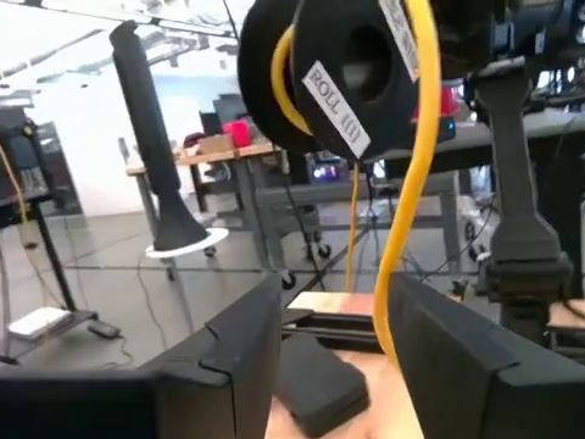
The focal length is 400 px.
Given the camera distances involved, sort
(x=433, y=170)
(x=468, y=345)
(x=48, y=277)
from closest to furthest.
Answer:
(x=468, y=345) < (x=433, y=170) < (x=48, y=277)

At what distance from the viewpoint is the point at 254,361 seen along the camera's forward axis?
67 millimetres

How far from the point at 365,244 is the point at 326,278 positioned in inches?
24.52

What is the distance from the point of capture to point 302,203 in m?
2.458

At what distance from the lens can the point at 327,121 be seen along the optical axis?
0.135 m

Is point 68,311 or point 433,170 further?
point 68,311

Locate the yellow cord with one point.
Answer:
(410, 220)

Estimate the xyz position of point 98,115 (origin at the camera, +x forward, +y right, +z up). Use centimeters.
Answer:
(552.9, -268.5, 144.0)

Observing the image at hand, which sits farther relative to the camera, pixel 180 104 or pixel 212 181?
pixel 180 104

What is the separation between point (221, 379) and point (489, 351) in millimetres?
42

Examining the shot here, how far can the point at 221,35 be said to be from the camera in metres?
5.327

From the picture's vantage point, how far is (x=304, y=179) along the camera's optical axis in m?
2.936

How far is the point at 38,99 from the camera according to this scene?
5.294 metres

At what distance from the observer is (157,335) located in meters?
2.429

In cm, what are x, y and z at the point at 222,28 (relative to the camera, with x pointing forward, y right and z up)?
(526.6, -92.6, 252.7)

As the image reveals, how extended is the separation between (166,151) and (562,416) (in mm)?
1879

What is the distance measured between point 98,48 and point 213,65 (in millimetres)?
1595

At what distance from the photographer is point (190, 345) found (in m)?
0.066
